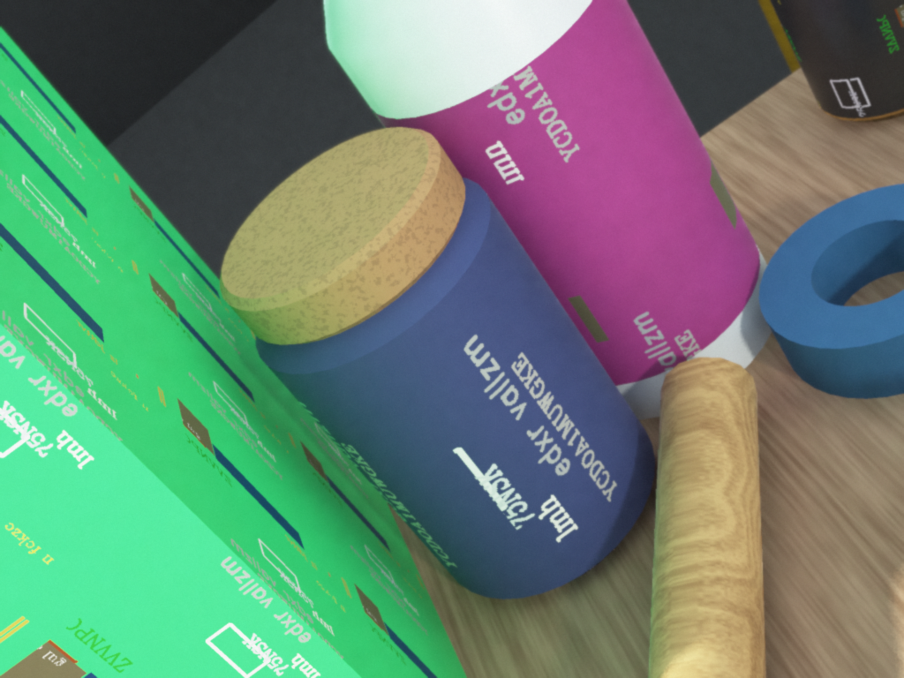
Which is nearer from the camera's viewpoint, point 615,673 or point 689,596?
point 689,596

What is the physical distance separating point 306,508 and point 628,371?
0.351 feet

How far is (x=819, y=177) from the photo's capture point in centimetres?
39.8

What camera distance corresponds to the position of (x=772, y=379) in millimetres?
345

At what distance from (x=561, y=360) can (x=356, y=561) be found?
0.07 meters

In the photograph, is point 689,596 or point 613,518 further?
point 613,518

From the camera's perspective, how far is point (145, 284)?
0.29m

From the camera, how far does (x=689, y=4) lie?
6.260ft

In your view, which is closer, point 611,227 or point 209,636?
point 209,636

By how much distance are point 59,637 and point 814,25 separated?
285 millimetres

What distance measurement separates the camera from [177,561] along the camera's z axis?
0.21 meters

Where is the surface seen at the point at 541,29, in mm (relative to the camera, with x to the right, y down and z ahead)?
(21, -72, 291)

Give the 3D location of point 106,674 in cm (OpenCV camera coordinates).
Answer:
(-5.9, 5.8, 21.6)

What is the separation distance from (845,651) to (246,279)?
15.6 centimetres

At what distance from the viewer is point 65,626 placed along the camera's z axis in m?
0.21

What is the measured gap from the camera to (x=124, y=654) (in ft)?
0.71

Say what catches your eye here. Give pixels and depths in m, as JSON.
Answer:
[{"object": "jar", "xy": [440, 363], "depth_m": 0.282}]

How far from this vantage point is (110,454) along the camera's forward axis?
0.20 metres
